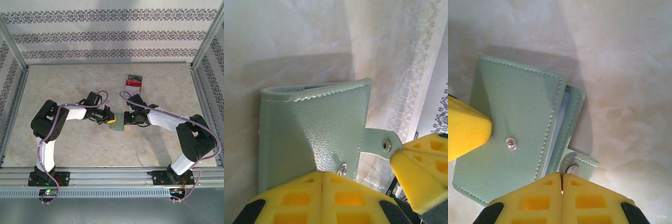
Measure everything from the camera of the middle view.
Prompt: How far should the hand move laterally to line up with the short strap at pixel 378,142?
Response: Right 4.1 cm

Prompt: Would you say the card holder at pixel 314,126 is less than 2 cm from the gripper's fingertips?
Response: No

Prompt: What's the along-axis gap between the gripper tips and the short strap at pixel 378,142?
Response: 4.3 cm

